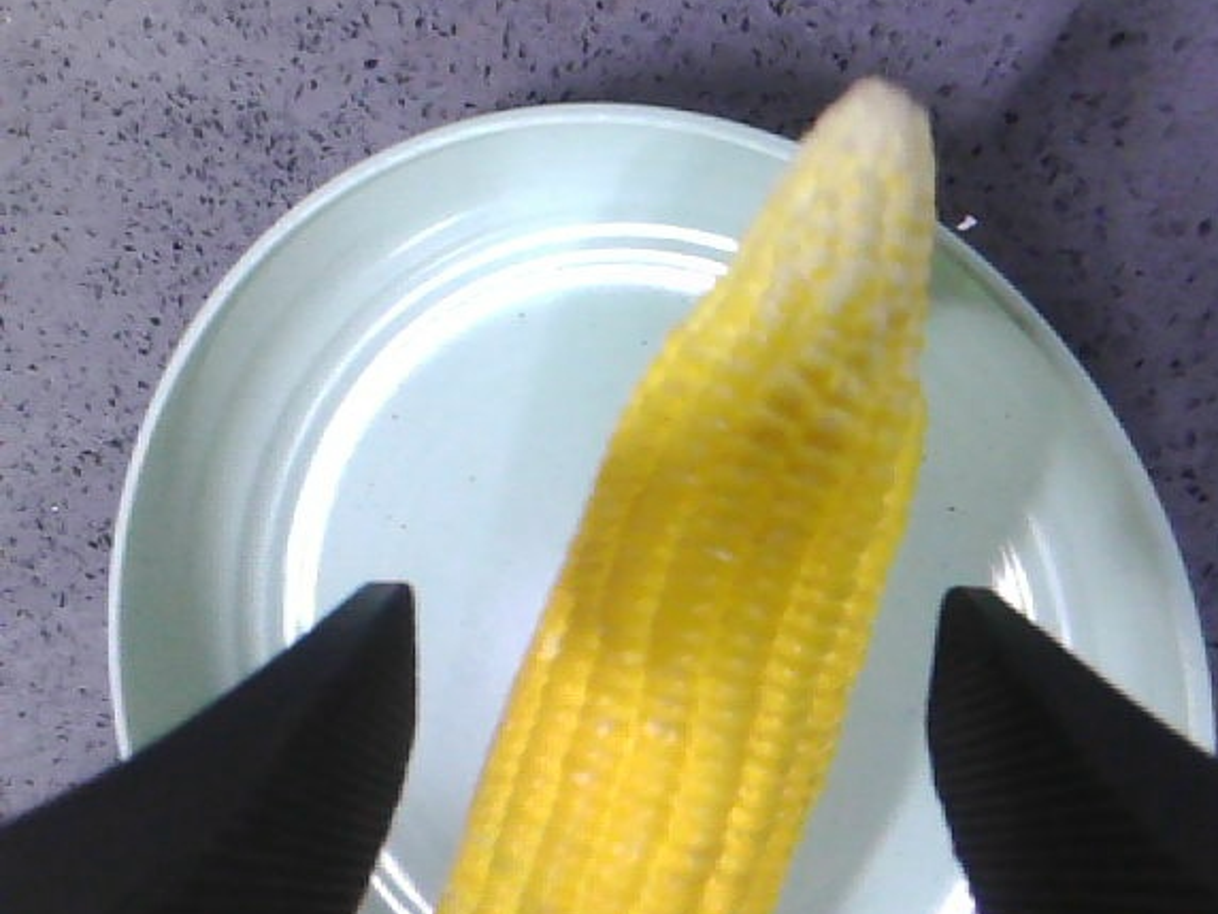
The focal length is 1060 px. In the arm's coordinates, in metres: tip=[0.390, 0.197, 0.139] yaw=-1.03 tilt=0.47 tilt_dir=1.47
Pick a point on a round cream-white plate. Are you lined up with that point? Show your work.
Round cream-white plate: pixel (390, 399)
Spot straight below the gripper: (734, 615)
Gap right in the picture ≈ -0.083 m
Gap up in the picture ≈ 0.021 m
Picture right, in the arm's axes = (cos(yaw), sin(yaw)) = (cos(-1.03), sin(-1.03)) = (0.515, -0.857)
Picture up, in the arm's axes = (-sin(yaw), cos(yaw)) = (0.857, 0.515)
Move = gap right × picture right + gap up × picture up = -0.083 × (0.515, -0.857) + 0.021 × (0.857, 0.515) = (-0.025, 0.082) m
New position = tip + move = (0.390, 0.197) + (-0.025, 0.082) = (0.365, 0.279) m
Distance to move = √((-0.025)² + 0.082²) = 0.086 m
Lined up (within 0.02 m)? 0.086 ≥ 0.02, so no
